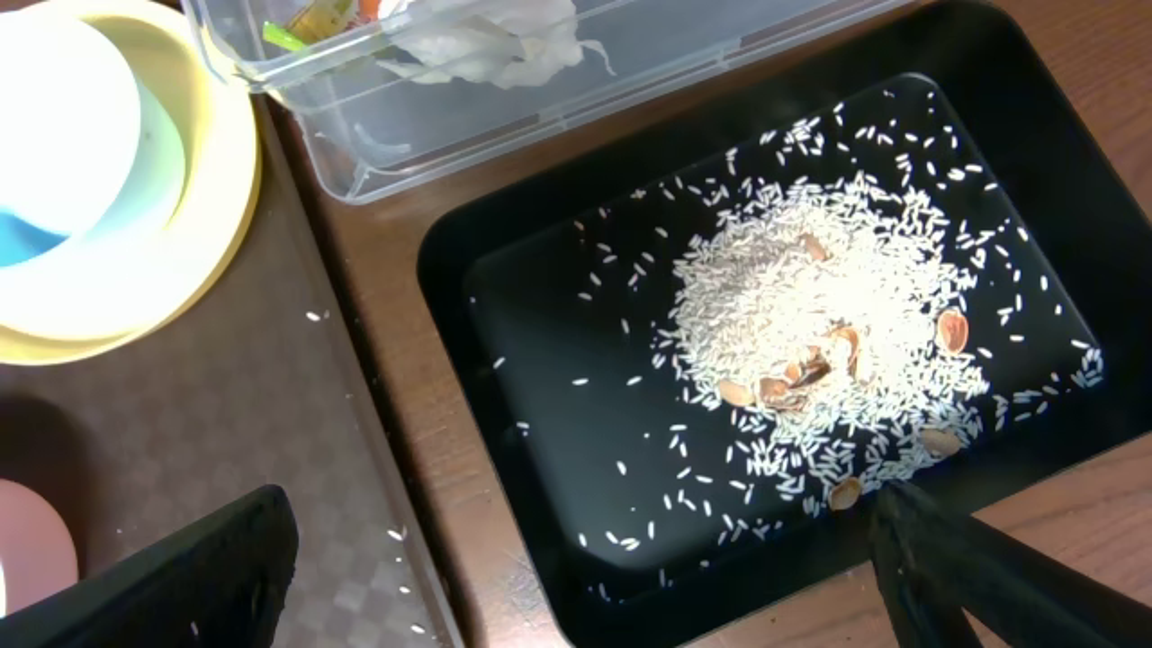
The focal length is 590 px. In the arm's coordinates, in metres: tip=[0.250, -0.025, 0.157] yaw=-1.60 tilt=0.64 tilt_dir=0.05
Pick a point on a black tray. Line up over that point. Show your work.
Black tray: pixel (494, 245)
Where the gripper would land: (593, 480)
Error right in the image ≈ -0.046 m
Error up in the image ≈ 0.105 m
Image right, in the arm's axes = (cos(yaw), sin(yaw)) = (cos(-1.60), sin(-1.60)) = (-0.029, -1.000)
Image up, in the arm's axes = (-sin(yaw), cos(yaw)) = (1.000, -0.029)
Move = error right × image right + error up × image up = -0.046 × (-0.029, -1.000) + 0.105 × (1.000, -0.029) = (0.106, 0.043) m
Goal = tip + move = (0.250, -0.025) + (0.106, 0.043) = (0.356, 0.018) m
Length of the move = √(0.106² + 0.043²) = 0.114 m
Already lined up (within 0.02 m)? 0.114 ≥ 0.02, so no
